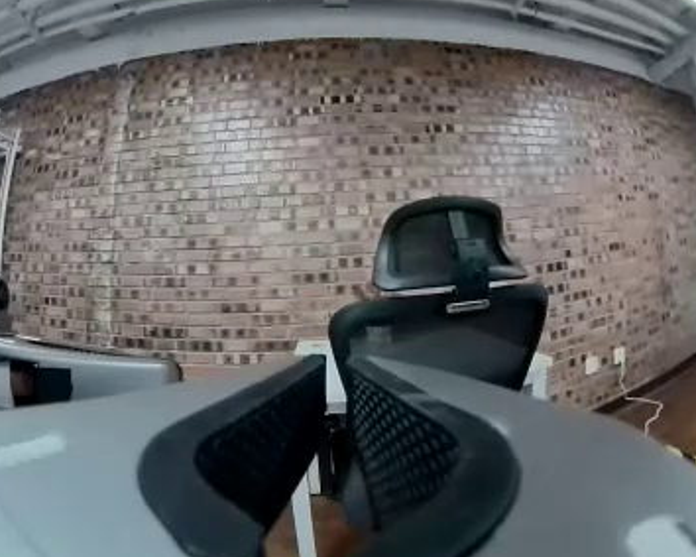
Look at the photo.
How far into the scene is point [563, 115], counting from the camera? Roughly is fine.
5 ft

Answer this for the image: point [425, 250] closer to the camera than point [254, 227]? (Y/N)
Y

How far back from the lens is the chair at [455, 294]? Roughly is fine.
2 ft

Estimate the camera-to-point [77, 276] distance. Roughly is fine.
4 ft

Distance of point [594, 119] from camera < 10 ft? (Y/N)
Y

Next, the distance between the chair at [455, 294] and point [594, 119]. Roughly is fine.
6 ft

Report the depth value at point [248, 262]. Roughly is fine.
4 ft

